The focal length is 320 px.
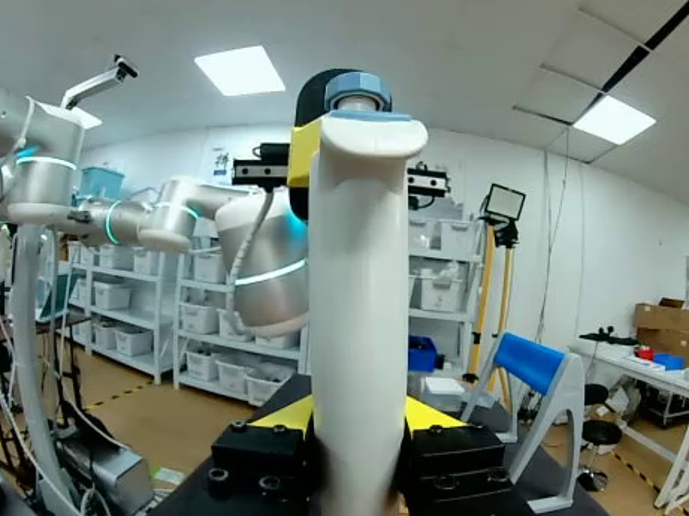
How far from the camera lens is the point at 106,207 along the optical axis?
2.338ft

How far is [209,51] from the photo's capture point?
5.979 ft

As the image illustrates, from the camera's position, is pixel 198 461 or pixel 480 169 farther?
pixel 480 169

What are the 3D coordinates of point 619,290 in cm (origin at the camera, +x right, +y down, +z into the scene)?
(287.1, 27.4, 235.8)

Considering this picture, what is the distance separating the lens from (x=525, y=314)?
8.127 feet

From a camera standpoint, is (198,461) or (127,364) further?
(127,364)

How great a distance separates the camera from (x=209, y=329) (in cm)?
238.2

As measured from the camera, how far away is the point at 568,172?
8.413 ft

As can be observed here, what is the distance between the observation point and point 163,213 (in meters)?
0.678

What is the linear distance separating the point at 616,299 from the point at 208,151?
4.616m

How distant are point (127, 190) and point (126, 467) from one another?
11.387 feet

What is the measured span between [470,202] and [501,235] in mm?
591

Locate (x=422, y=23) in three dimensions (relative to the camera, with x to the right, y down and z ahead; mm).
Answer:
(433, -1414, 1457)

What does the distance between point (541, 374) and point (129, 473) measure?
1303 mm

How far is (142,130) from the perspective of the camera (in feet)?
10.066

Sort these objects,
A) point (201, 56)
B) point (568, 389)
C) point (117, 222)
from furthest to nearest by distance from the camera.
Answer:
point (201, 56), point (117, 222), point (568, 389)

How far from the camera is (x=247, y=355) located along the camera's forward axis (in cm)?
259.6

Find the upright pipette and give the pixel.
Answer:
(359,310)
